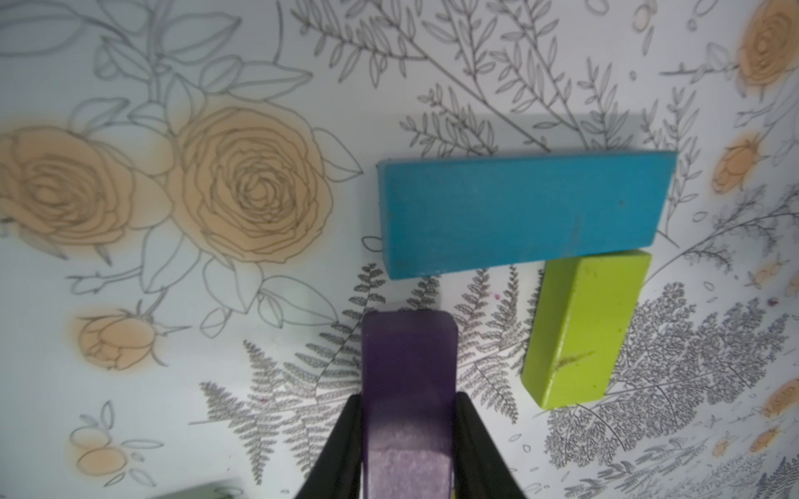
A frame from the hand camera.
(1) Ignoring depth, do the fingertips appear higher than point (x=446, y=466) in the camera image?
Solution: Yes.
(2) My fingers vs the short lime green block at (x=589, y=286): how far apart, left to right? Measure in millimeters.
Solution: 61 mm to the right.
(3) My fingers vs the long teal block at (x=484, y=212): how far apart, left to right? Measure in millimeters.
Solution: 22 mm to the right.
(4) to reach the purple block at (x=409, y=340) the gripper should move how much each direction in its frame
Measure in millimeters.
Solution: 2 mm to the right, 29 mm up and 1 mm back.
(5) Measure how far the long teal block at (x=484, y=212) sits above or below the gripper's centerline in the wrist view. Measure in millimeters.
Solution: Moving 62 mm up aligns it.
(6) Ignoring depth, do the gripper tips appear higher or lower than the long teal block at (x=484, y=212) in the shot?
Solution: The gripper tips are lower in the shot.
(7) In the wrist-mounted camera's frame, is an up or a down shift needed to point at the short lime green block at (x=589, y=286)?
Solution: The answer is up.
